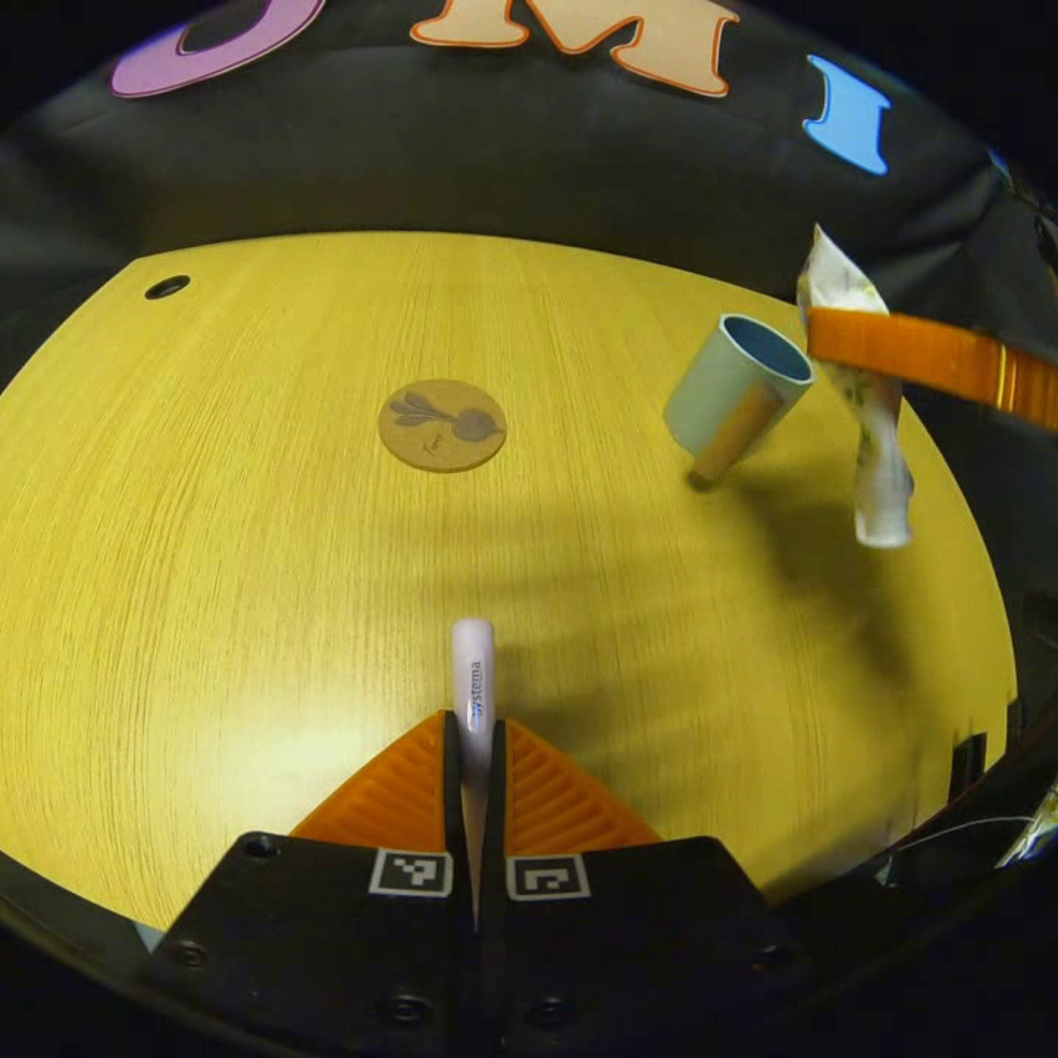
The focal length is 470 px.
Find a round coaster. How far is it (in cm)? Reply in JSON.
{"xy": [443, 426], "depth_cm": 28.3}
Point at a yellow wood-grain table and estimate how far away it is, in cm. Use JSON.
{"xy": [157, 587], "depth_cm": 20.9}
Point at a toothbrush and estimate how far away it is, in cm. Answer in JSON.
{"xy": [473, 688], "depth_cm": 14.1}
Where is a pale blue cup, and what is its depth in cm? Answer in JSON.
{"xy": [735, 385], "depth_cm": 24.1}
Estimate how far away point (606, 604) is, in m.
0.24
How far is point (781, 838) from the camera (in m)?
0.18
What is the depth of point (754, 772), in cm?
19.8
